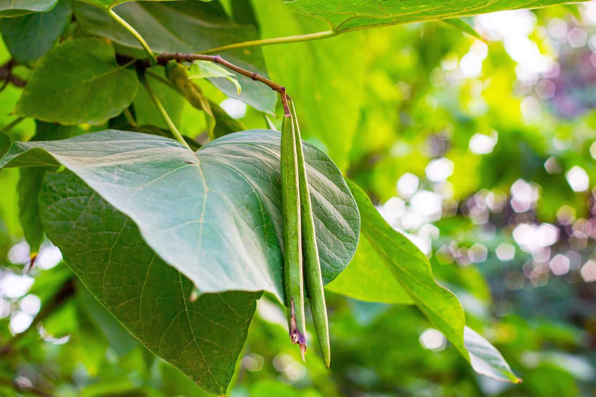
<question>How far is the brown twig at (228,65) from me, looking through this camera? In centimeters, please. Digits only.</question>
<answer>51.3</answer>
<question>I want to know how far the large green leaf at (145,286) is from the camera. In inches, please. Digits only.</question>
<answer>19.3</answer>
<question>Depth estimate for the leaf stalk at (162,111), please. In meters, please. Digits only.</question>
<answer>0.622</answer>
